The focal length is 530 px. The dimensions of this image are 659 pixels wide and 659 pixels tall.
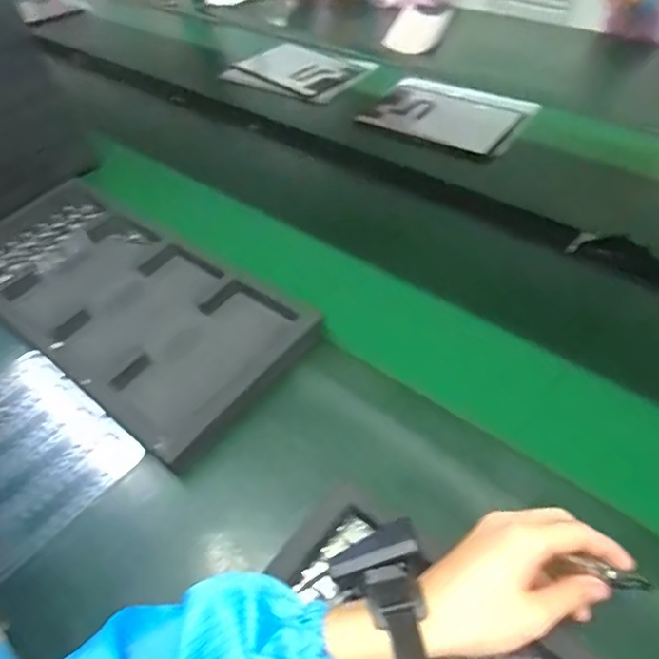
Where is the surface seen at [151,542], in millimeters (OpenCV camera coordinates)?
(-159, 190, 467)

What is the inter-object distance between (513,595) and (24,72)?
87.1cm

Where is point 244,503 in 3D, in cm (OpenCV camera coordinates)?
(-7.7, 15.9, 48.0)

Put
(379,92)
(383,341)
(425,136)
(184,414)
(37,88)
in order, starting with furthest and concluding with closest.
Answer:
(379,92) → (425,136) → (37,88) → (383,341) → (184,414)

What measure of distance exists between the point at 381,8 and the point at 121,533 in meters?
1.363

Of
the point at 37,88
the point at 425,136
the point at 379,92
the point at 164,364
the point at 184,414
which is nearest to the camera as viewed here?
the point at 184,414

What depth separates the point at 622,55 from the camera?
116.4cm

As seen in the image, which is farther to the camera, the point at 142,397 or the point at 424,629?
the point at 142,397

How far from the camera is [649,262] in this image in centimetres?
66.1

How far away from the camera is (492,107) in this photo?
37.29 inches

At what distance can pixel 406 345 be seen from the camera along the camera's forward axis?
63.8 cm

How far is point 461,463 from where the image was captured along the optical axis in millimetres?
476

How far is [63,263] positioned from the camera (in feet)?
2.329

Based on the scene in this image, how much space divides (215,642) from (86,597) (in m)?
0.195

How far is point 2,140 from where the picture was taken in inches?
30.17

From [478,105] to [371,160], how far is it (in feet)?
0.800

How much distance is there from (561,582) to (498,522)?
0.056 metres

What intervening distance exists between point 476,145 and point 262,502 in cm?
66.2

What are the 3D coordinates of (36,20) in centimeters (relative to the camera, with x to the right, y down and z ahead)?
(-79.3, -83.5, 145.3)

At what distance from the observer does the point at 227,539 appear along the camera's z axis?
1.530ft

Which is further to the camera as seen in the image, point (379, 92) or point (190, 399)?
point (379, 92)

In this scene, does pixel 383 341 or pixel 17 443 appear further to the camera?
pixel 383 341

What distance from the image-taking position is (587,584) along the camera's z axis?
1.155 ft
